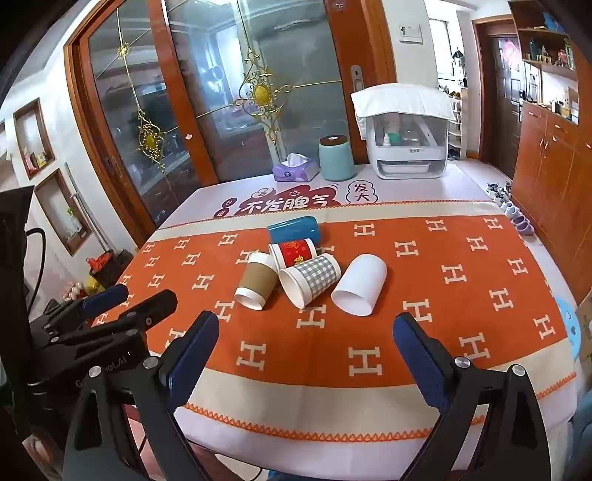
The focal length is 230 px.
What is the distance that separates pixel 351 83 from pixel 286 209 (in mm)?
519

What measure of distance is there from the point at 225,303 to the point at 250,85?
777 millimetres

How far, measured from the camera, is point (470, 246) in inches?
15.66

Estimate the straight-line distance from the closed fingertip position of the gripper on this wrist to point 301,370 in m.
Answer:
0.216

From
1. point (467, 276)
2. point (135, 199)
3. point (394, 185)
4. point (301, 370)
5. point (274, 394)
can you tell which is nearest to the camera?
point (274, 394)

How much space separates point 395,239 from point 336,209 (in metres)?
0.188

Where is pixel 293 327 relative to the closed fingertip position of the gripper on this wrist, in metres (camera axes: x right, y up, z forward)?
(-0.020, -0.084, 0.229)

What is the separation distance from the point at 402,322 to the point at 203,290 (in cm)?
45.1

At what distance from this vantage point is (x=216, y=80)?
0.649 metres

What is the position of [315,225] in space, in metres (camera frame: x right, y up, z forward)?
(0.019, 0.060, 0.470)

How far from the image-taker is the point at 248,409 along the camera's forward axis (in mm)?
262

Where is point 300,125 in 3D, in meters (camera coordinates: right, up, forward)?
(-0.020, 0.500, 0.784)

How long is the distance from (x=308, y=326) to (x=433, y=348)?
0.949 ft

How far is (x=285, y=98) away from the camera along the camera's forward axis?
0.700m

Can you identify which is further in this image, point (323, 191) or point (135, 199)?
point (135, 199)

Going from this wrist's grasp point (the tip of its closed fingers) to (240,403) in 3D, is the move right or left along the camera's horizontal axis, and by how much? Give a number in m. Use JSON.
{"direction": "left", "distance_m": 0.096}

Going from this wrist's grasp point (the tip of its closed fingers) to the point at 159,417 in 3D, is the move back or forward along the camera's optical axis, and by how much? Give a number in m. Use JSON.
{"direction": "back", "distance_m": 0.085}

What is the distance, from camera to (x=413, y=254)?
42.0cm

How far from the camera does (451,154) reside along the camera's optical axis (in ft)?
8.707

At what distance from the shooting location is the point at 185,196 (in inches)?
46.78

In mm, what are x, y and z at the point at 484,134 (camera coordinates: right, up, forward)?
(2575, 1728, 2163)

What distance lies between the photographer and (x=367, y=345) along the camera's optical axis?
309 mm

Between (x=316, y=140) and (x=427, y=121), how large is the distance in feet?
1.458

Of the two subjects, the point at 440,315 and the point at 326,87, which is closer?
the point at 440,315

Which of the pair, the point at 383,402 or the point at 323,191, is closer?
the point at 383,402

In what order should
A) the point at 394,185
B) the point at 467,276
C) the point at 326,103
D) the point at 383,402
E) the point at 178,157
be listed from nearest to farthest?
the point at 383,402 < the point at 467,276 < the point at 394,185 < the point at 326,103 < the point at 178,157

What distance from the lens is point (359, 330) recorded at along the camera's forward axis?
331 millimetres
